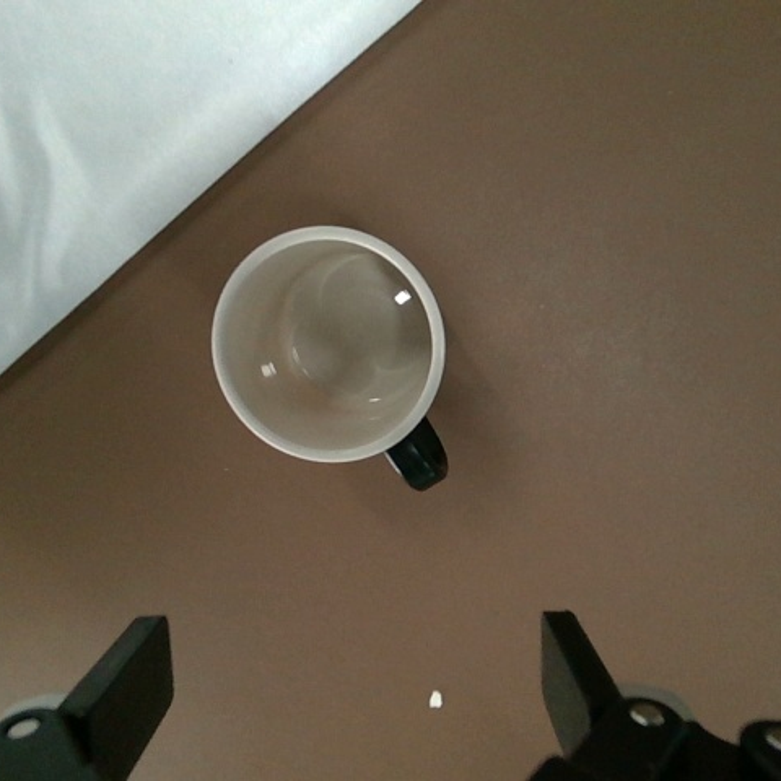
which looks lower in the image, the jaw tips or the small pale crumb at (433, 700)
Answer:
the small pale crumb at (433, 700)
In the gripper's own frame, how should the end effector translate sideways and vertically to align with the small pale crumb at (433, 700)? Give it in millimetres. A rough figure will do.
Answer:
right: 33 mm; down: 142 mm
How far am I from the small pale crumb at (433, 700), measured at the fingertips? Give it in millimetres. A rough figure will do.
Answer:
236 mm
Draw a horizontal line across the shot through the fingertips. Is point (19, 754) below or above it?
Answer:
below
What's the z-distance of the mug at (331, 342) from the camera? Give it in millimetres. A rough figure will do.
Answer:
339 mm
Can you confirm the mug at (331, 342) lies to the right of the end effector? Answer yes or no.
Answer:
no
